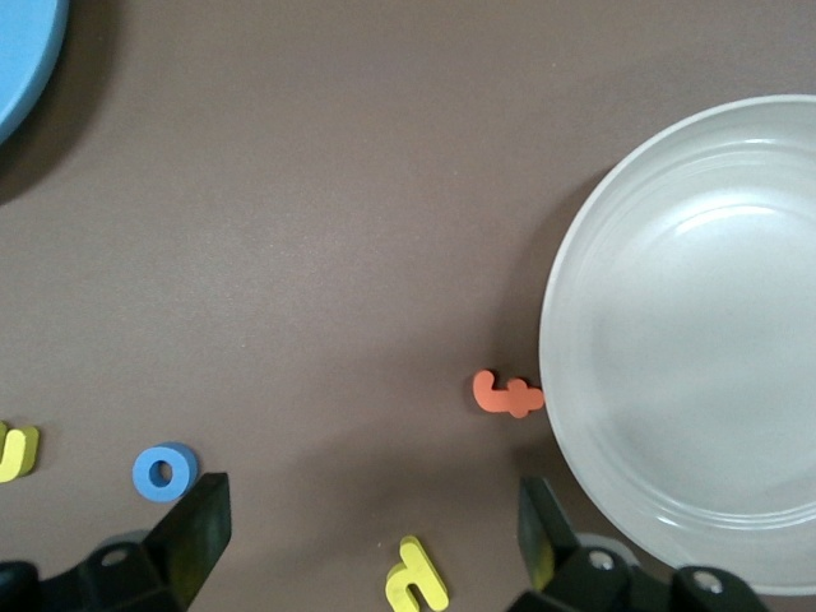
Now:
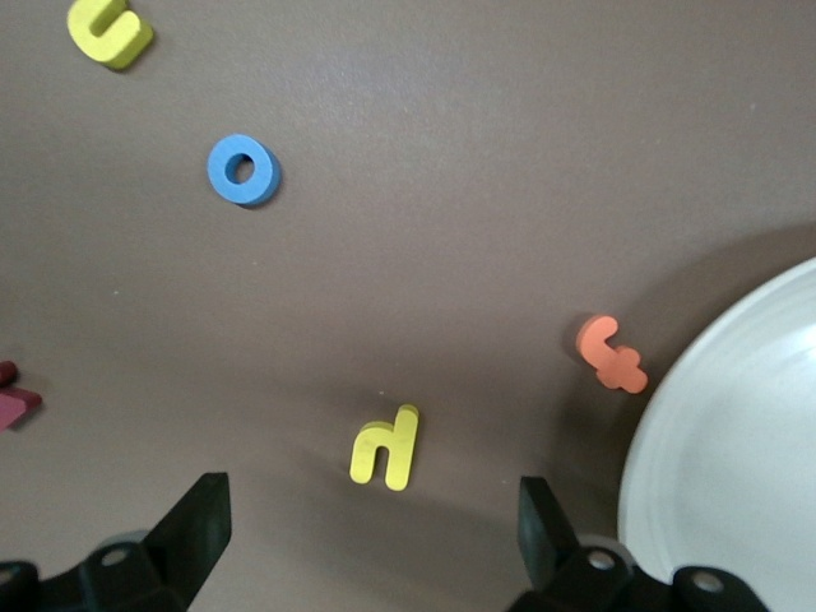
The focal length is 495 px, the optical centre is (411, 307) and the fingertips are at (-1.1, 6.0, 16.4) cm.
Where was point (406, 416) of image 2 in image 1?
[406, 549]
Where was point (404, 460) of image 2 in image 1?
[432, 583]
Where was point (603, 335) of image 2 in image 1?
[488, 386]
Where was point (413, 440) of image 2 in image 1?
[427, 562]
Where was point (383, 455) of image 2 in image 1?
[416, 590]
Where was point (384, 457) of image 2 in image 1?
[417, 591]
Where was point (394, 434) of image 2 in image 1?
[409, 568]
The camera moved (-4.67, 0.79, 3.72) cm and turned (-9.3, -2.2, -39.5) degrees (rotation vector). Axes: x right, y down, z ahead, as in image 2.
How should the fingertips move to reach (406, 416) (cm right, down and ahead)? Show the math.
Match in image 1: (406, 549)
Lens distortion: small
Without the rotation = (406, 549) rotated by (9.3, 2.2, 39.5) degrees = (306, 413)
Shift in x = 306 − 406 = -100 px
Pixels from centre = 306 − 411 = -105 px
Depth = (focal length × move right − pixels from centre × move ahead) ÷ shift = (495 × (-4.67) − (-105) × 3.72) ÷ (-100) = (-2311.65 − (-390.6)) ÷ (-100) = -1921.05 ÷ (-100) = 19.2 cm
Right of the camera = (x − centre x) × depth ÷ focal length = (406 − 411) × 19.2 ÷ 495 = -0.2 cm
Down from the camera = (y − centre y) × depth ÷ focal length = (416 − 307) × 19.2 ÷ 495 = 4.2 cm
Offset = (right, down, depth) − fingertips = (-0.2, 4.2, 19.2) − (-1.1, 6.0, 16.4) = (0.9, -1.8, 2.8) cm
Is that point where the fingertips would close? no
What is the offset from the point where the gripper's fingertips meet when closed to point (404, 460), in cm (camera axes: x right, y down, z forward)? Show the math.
Match in image 1: (432, 583)
Lens distortion: small
Without the rotation = (432, 583) rotated by (9.3, 2.2, 39.5) degrees = (306, 451)
Shift in x = 306 − 404 = -98 px
Pixels from centre = 306 − 411 = -105 px
Depth = (focal length × move right − pixels from centre × move ahead) ÷ shift = (495 × (-4.67) − (-105) × 3.72) ÷ (-98) = (-2311.65 − (-390.6)) ÷ (-98) = -1921.05 ÷ (-98) = 19.6 cm
Right of the camera = (x − centre x) × depth ÷ focal length = (404 − 411) × 19.6 ÷ 495 = -0.3 cm
Down from the camera = (y − centre y) × depth ÷ focal length = (460 − 307) × 19.6 ÷ 495 = 6.1 cm
Offset = (right, down, depth) − fingertips = (-0.3, 6.1, 19.6) − (-1.1, 6.0, 16.4) = (0.8, 0.1, 3.2) cm
Is that point where the fingertips would close? no
